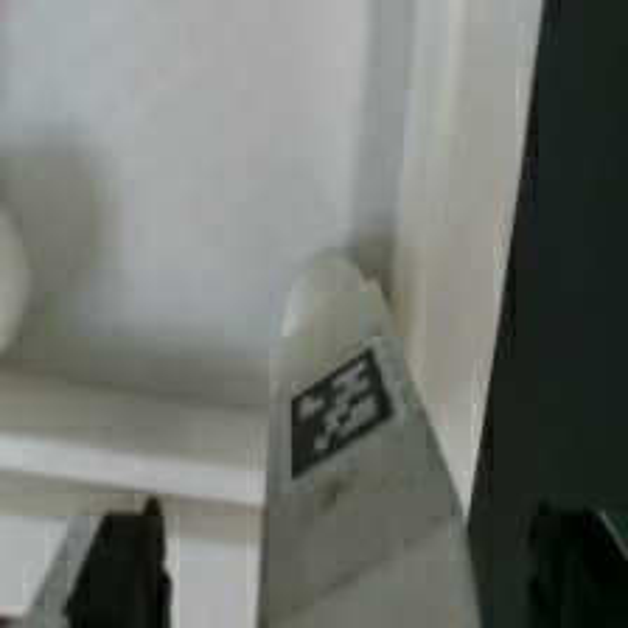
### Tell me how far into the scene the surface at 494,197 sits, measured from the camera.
0.122 m.

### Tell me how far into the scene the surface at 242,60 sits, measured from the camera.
0.133 m.

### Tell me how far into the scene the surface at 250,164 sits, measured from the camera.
0.138 m.

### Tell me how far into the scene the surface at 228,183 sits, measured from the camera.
0.138 m.

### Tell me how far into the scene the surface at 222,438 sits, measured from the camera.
0.137 m.

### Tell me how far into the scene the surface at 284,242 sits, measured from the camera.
0.143 m.

